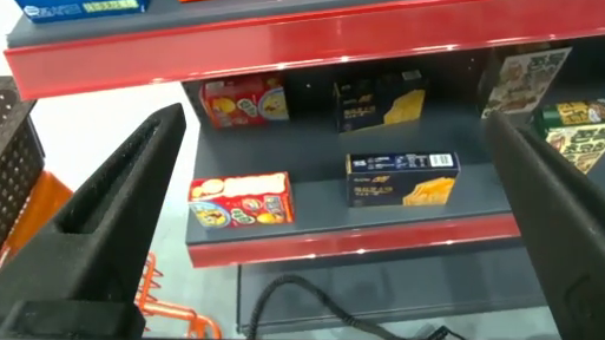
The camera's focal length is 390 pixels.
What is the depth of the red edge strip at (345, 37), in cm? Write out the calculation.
True span ≈ 3.8 cm
Endpoints: (342, 8), (348, 61)
Apparent span = √((348 − 342)² + (61 − 8)²) = 53 px
Depth = focal length × true span ÷ apparent span = 390 × 3.8 ÷ 53 = 28.0 cm
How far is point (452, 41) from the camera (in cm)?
29.5
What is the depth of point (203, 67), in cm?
29.6
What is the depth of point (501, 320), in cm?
96.4
